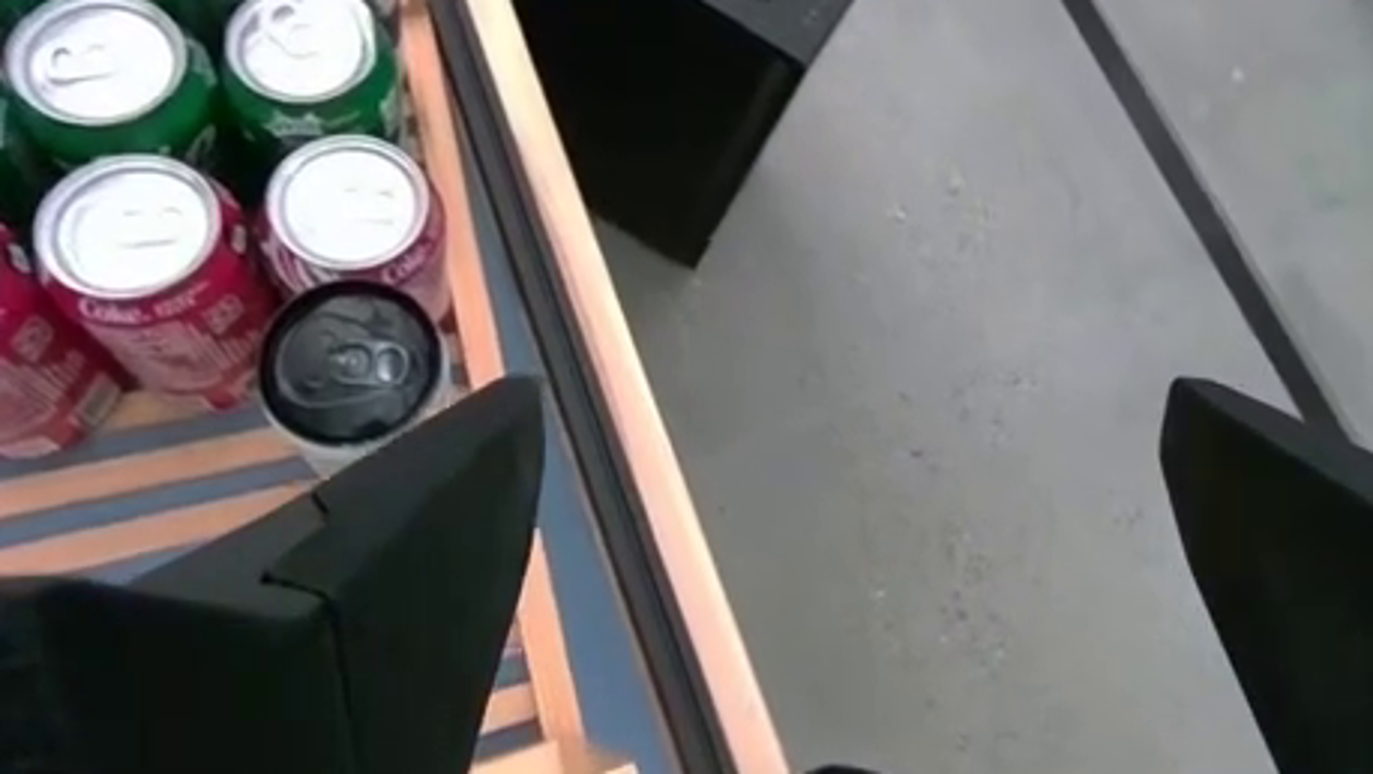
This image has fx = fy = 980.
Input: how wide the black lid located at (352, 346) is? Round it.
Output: 5 cm
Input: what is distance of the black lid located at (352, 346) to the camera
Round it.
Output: 30 cm
